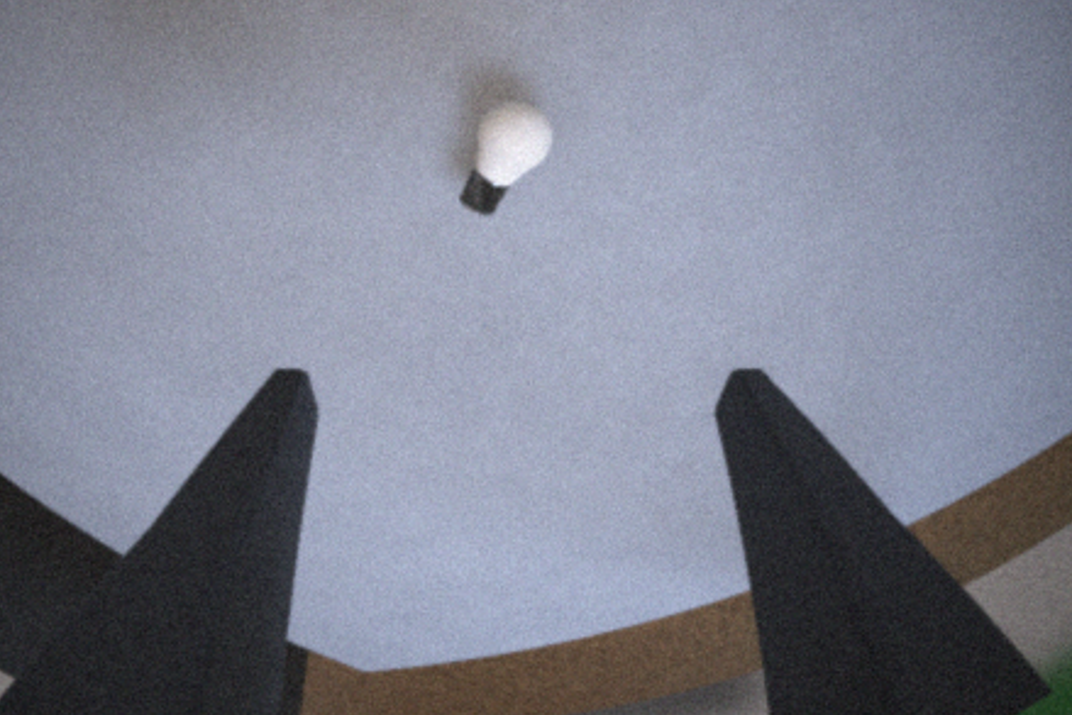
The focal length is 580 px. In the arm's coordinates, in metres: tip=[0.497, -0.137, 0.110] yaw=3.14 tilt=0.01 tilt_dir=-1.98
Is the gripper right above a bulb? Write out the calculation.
Bulb: pixel (504, 152)
Spot straight below the gripper: (503, 185)
Offset right in the image ≈ -0.001 m
Offset up in the image ≈ 0.020 m
Image right, in the arm's axes = (cos(yaw), sin(yaw)) = (cos(3.14), sin(3.14)) = (-1.000, 0.002)
Image up, in the arm's axes = (-sin(yaw), cos(yaw)) = (-0.002, -1.000)
Move = offset right · image right + offset up · image up = -0.001 · (-1.000, 0.002) + 0.020 · (-0.002, -1.000) = (0.001, -0.020) m
New position = tip + move = (0.497, -0.137) + (0.001, -0.020) = (0.498, -0.157) m
Distance to move = √(0.001² + (-0.020)²) = 0.02002 m
Lined up (within 0.02 m)? 0.02002 ≥ 0.02, so no
